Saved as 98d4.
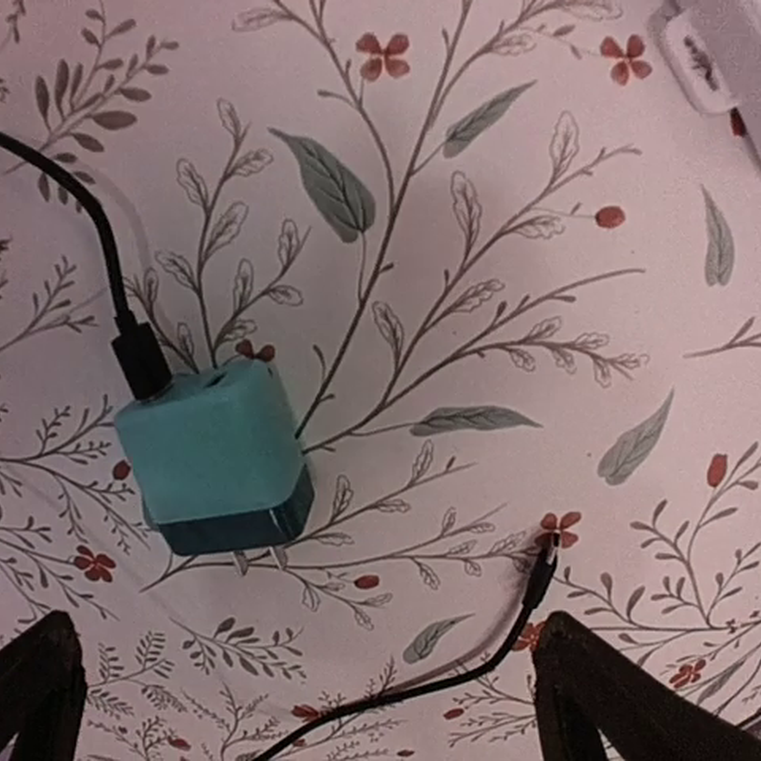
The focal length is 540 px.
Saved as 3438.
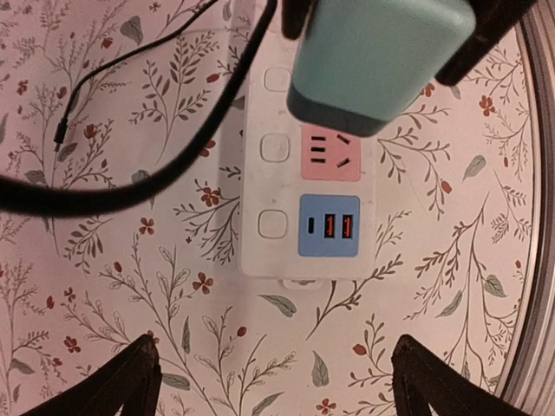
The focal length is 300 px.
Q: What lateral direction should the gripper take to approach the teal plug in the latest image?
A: right
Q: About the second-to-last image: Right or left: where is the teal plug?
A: left
